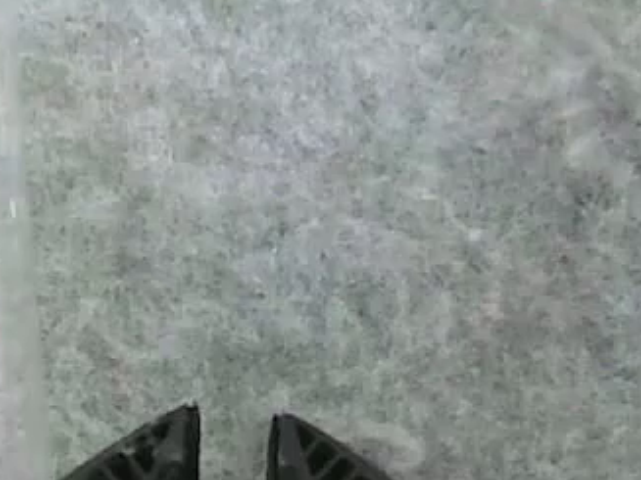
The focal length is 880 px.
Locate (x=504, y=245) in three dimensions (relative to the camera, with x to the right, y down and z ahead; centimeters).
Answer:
(3.3, 0.1, 16.0)

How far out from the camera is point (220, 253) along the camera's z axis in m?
0.16

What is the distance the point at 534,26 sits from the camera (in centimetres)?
16.9

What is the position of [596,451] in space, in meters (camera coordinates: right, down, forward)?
(0.048, 0.037, 0.153)

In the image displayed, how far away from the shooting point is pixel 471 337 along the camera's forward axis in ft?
0.51

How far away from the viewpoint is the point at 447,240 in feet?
0.52

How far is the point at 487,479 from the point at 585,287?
1.51 inches

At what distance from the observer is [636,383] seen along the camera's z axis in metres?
0.16

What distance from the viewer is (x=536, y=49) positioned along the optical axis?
16.8 centimetres

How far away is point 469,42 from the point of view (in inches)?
6.58

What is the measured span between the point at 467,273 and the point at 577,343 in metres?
0.02

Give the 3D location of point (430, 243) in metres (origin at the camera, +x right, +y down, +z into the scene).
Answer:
(0.020, 0.001, 0.159)

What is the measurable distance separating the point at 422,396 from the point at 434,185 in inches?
1.50

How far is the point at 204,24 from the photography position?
0.17m

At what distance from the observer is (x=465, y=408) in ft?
0.50

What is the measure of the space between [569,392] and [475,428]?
0.058 feet

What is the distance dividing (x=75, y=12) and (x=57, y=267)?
47 mm

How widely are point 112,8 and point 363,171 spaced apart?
0.06 metres
